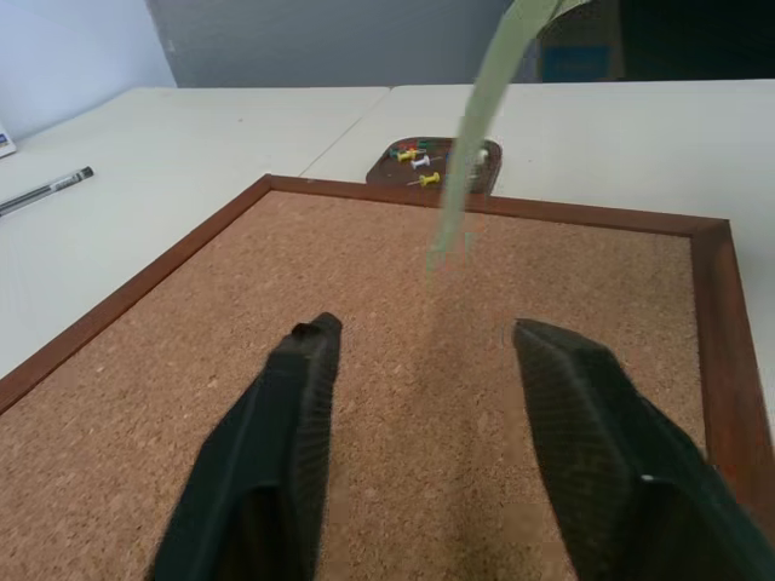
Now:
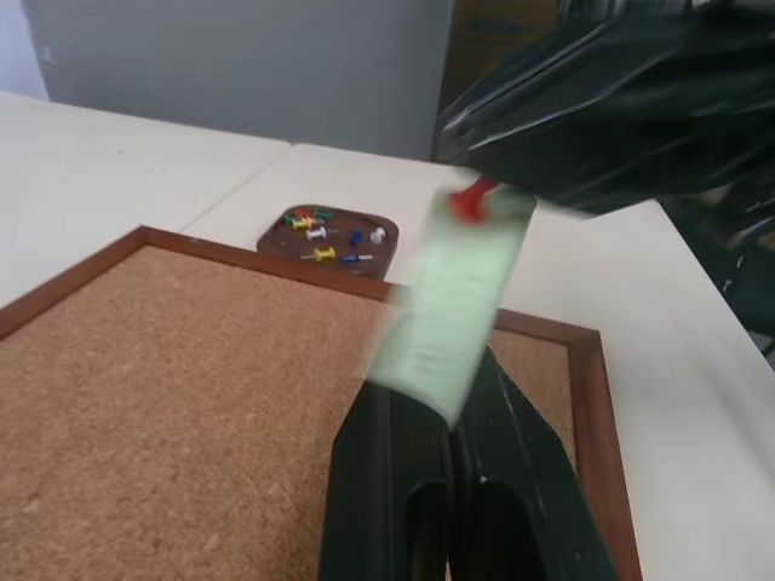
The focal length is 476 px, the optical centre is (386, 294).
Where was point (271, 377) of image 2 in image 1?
[389, 283]
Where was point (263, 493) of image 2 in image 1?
[389, 372]
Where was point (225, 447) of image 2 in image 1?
[354, 339]
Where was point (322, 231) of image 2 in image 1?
[426, 159]
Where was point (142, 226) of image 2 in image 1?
[267, 175]
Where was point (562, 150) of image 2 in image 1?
moved
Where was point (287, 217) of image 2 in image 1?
[392, 151]
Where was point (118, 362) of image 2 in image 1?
[260, 281]
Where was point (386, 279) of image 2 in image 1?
[493, 193]
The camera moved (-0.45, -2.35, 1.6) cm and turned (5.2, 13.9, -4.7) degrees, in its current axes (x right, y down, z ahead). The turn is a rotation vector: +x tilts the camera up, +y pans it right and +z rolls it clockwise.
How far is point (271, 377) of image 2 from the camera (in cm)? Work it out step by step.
In image 1: (389, 283)
Lens distortion: small
With the camera's turn undone = (389, 283) rotated by (-5.2, -13.9, 4.7) degrees = (270, 322)
Parallax in y = 322 - 377 = -55 px
Pixels from centre = 322 - 294 = 28 px
Depth = (focal length * move down - pixels from centre * move ahead) / parallax = (476 * (-2.35) - 28 * 1.6) / (-55) = (-1118.6 - 44.8) / (-55) = -1163.4 / (-55) = 21.2 cm
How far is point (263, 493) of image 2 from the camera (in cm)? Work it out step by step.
In image 1: (389, 372)
Lens distortion: small
With the camera's turn undone = (389, 372) rotated by (-5.2, -13.9, 4.7) degrees = (262, 416)
Parallax in y = 416 - 493 = -77 px
Pixels from centre = 416 - 294 = 122 px
Depth = (focal length * move down - pixels from centre * move ahead) / parallax = (476 * (-2.35) - 122 * 1.6) / (-77) = (-1118.6 - 195.2) / (-77) = -1313.8 / (-77) = 17.1 cm
